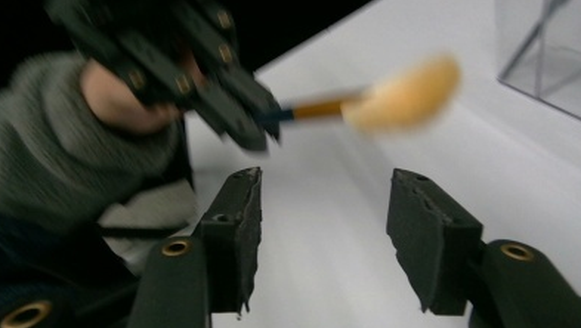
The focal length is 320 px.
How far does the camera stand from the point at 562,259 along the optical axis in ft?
0.565

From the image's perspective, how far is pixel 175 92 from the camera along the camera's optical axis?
0.500ft

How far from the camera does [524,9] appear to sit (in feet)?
0.688

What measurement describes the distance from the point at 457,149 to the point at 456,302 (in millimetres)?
204

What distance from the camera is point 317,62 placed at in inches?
17.20

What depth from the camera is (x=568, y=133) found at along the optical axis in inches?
8.51

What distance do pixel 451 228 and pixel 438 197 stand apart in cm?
1.4

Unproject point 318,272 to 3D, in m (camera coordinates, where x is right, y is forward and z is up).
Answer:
(0.021, 0.233, -0.079)

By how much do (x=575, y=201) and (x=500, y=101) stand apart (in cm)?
10.4

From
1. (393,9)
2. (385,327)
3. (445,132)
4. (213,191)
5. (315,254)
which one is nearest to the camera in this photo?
(385,327)

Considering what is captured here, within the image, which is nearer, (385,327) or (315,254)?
(385,327)

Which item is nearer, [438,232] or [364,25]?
[438,232]

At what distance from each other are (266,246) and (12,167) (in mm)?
215

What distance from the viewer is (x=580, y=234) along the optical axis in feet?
0.577

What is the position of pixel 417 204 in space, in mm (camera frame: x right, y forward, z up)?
(31, 78, -10)

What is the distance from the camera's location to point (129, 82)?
0.511 ft

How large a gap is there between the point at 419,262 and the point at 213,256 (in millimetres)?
50

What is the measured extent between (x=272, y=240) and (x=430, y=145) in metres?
0.153

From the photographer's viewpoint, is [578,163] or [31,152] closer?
[578,163]

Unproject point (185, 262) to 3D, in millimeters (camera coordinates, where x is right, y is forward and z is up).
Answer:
(-21, 65, -20)

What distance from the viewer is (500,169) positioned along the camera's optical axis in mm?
222

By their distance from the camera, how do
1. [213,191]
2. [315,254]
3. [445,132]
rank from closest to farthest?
[315,254]
[445,132]
[213,191]

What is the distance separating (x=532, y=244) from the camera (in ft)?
0.600
